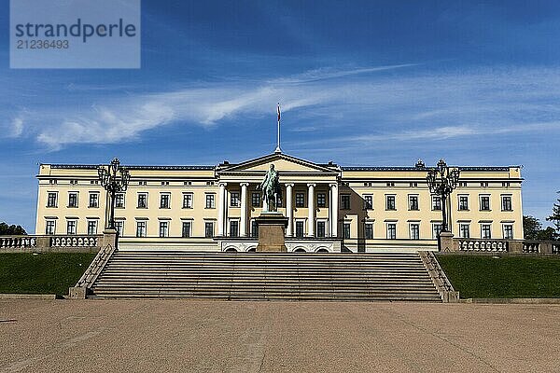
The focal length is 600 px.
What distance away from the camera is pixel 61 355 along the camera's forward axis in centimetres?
1130

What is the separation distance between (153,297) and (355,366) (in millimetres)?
18562

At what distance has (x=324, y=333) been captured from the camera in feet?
49.7

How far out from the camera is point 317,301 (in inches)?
1075

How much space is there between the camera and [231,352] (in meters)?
11.9

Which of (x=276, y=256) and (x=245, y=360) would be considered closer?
(x=245, y=360)

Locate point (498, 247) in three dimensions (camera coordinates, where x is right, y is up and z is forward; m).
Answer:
(15.71, -4.39, 42.75)

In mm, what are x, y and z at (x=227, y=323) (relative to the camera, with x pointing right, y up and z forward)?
(-1533, -3975, 17312)

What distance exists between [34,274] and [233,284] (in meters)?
11.1

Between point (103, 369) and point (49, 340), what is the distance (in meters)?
3.93

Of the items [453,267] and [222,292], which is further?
[453,267]

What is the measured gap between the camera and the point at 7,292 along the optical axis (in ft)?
90.2

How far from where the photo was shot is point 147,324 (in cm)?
1661

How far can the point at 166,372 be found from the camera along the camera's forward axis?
9.89 metres

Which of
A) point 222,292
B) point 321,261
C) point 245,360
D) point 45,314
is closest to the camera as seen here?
point 245,360

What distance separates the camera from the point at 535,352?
1239 centimetres

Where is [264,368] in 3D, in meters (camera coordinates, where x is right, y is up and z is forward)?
(-0.27, -3.17, 10.34)

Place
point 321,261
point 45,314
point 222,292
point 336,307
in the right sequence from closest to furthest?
point 45,314 → point 336,307 → point 222,292 → point 321,261

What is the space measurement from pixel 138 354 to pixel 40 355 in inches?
71.3

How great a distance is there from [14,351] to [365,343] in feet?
24.1

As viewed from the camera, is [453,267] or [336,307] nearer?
[336,307]

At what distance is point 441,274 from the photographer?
31547 mm

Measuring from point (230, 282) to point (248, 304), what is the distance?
5.31 m
